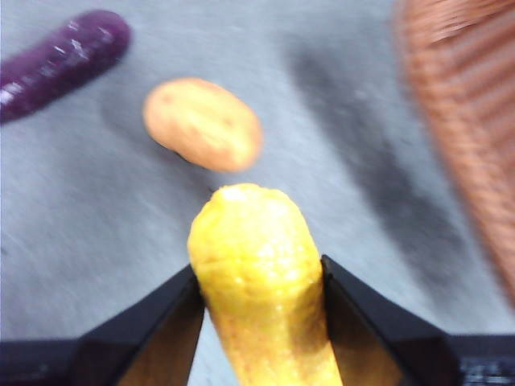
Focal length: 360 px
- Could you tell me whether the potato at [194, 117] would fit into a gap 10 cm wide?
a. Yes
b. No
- a. Yes
